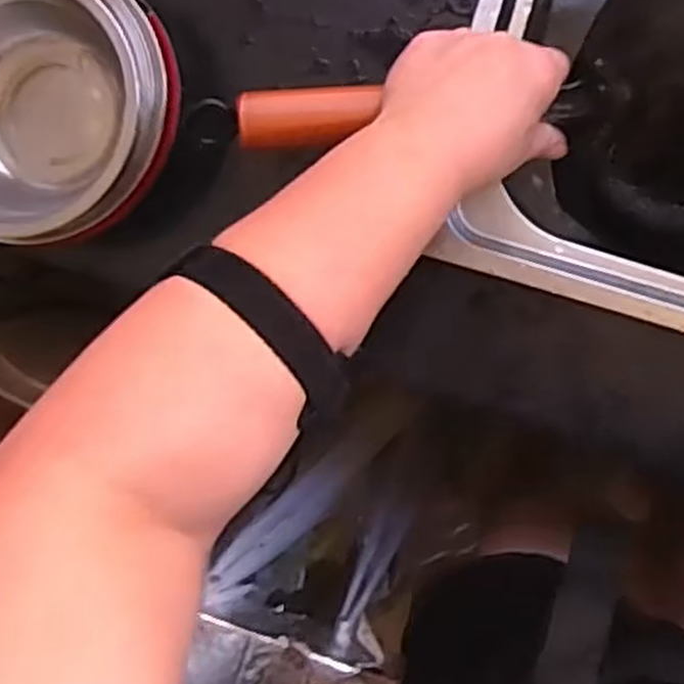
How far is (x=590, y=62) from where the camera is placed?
1.415 ft

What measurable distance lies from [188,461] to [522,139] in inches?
9.11

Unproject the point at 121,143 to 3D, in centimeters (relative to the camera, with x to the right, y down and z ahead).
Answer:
(-12.6, -11.4, 46.9)

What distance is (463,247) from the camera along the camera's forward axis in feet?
1.669

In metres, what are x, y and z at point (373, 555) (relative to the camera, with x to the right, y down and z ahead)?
(0.025, 0.158, 0.636)

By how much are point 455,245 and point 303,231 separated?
192mm

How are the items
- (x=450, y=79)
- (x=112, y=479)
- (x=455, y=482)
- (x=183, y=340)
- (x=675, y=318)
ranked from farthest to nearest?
(x=455, y=482)
(x=675, y=318)
(x=450, y=79)
(x=183, y=340)
(x=112, y=479)

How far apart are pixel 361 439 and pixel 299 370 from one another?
40.4cm

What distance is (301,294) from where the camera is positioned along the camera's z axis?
1.080 ft

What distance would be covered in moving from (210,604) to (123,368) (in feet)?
1.013

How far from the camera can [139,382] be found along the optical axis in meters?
0.305

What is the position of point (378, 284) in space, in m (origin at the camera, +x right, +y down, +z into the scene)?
(0.016, -0.025, 0.355)

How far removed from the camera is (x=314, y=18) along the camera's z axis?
51.3 centimetres

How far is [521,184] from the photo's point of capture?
0.585 meters

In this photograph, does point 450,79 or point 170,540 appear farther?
point 450,79

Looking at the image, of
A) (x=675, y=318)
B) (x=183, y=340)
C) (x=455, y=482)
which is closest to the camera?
(x=183, y=340)

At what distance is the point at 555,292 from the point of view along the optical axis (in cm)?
49.2

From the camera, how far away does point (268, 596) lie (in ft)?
2.216

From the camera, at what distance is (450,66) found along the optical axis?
1.307 ft

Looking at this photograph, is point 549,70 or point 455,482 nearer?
point 549,70

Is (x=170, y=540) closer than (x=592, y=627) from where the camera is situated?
Yes

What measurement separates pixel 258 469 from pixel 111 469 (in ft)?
0.214

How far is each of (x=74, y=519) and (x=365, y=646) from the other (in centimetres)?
33.8
